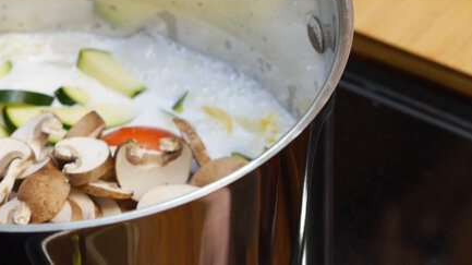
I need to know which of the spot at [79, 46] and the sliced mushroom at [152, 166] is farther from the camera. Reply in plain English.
Of the spot at [79, 46] and the sliced mushroom at [152, 166], the one with the larger depth is the spot at [79, 46].
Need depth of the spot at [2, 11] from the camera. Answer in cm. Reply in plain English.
The range from the camera to the spot at [2, 11] is 88.1 centimetres.
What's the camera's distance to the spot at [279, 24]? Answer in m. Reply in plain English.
The camera is separated from the spot at [279, 24] by 0.820 metres.
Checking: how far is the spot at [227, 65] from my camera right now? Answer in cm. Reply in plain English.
The range from the camera to the spot at [227, 65] is 86.1 centimetres.
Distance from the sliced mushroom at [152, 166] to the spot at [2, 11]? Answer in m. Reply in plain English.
Measured point to point, the spot at [2, 11] and the sliced mushroom at [152, 166] are 0.147 metres apart.
